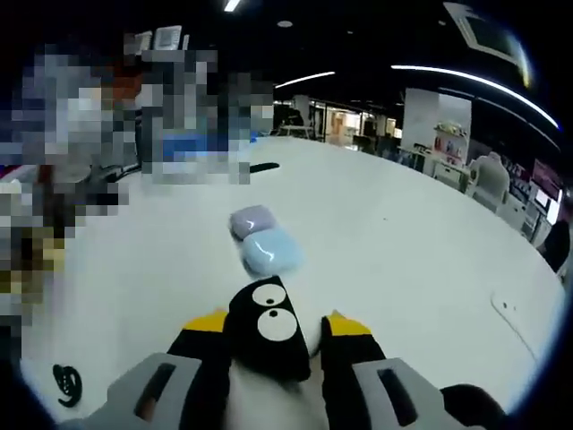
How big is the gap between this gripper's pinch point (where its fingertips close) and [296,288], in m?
0.028

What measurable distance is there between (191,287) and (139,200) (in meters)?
0.307

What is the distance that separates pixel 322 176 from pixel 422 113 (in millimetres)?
4765

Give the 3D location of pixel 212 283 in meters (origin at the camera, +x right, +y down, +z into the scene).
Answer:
(-0.060, 0.051, 0.157)

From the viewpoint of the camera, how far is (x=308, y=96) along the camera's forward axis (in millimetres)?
4691

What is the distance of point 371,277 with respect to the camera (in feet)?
0.537

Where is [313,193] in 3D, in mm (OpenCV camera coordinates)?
(62, -60, 338)

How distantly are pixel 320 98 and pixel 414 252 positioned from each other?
6.067m

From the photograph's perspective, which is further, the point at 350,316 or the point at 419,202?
the point at 419,202

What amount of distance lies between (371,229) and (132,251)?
31.8 cm

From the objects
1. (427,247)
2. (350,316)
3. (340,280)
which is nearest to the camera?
(350,316)

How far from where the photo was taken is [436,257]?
18.2cm

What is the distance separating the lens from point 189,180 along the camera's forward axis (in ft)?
1.367

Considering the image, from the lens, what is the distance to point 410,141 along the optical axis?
3.438 metres

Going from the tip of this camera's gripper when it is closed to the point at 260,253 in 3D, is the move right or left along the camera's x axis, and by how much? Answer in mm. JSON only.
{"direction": "left", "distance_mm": 28}

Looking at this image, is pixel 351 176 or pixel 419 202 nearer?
pixel 419 202

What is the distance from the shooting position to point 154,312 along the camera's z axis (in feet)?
0.400

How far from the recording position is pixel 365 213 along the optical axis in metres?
0.277

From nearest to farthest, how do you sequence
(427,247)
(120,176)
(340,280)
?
(340,280)
(427,247)
(120,176)

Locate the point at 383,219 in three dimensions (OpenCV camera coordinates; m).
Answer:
(0.161, -0.011, 0.262)

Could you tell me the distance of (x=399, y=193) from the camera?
1.225ft

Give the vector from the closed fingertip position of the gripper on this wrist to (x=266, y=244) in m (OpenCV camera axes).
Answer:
(-0.023, -0.040, 0.045)

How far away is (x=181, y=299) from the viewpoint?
0.452 feet

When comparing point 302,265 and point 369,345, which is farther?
point 302,265

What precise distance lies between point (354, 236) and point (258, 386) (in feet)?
0.634

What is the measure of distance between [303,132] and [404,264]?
19.022 feet

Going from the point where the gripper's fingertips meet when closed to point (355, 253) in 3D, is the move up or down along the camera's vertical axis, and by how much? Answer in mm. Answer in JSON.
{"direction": "up", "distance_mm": 25}
